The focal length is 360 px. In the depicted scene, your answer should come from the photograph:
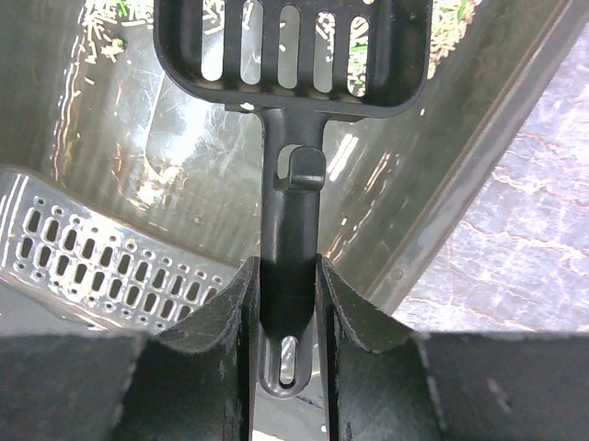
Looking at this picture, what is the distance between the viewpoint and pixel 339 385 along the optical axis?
0.259ft

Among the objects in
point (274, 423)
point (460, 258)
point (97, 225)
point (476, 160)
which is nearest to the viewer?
point (476, 160)

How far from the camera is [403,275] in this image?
177 millimetres

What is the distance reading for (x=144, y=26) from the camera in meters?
0.215

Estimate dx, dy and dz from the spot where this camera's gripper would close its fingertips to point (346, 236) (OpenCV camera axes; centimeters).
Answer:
(4.1, -0.7, 11.0)

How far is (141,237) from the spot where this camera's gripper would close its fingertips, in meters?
0.090

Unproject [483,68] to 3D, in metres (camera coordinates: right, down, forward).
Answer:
(0.118, -0.094, 0.220)

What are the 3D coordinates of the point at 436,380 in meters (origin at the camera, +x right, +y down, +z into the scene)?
(0.014, 0.016, 0.036)

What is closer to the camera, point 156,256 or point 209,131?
point 156,256

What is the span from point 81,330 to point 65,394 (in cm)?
30.7

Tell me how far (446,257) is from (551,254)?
8.0cm

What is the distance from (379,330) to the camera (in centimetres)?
7.8

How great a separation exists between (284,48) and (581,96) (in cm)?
19.3

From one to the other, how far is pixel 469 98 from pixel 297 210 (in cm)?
16.4

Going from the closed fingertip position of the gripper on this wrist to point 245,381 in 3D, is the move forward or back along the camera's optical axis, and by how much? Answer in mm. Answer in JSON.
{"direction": "back", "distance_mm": 57}

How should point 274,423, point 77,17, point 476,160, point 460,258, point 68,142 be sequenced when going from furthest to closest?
point 274,423, point 460,258, point 68,142, point 77,17, point 476,160

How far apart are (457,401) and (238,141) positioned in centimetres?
22.4

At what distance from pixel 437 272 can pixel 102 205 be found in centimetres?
25.2

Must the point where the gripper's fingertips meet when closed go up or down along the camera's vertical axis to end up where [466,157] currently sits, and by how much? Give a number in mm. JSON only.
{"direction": "up", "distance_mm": 46}

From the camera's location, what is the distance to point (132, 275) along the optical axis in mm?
196

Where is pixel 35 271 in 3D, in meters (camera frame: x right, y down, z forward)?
(-0.139, 0.027, 0.193)

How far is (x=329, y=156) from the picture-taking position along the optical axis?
0.792 feet

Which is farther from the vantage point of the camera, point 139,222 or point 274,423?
point 274,423

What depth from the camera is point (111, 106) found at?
0.760 feet

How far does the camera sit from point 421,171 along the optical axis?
243 mm

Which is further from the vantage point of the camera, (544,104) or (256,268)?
(544,104)

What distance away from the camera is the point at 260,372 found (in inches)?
5.45
